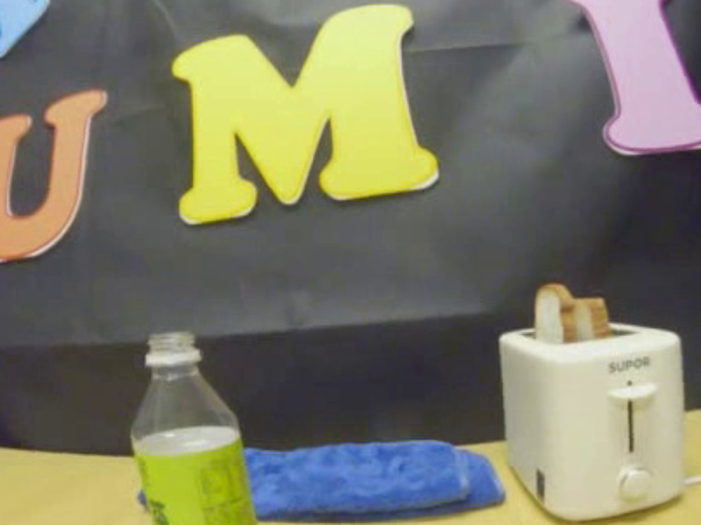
which is deeper the spot at pixel <510, 61> or the spot at pixel <364, 506>
A. the spot at pixel <510, 61> B. the spot at pixel <364, 506>
A. the spot at pixel <510, 61>
I want to know how far the spot at pixel <634, 371> is from the spot at pixel <364, 506>.
A. 0.270m B. 0.590m C. 0.399m
A. 0.270m
The spot at pixel <454, 66> farther than the spot at pixel <634, 371> by?
A. 0.321m B. 0.173m
A. 0.321m
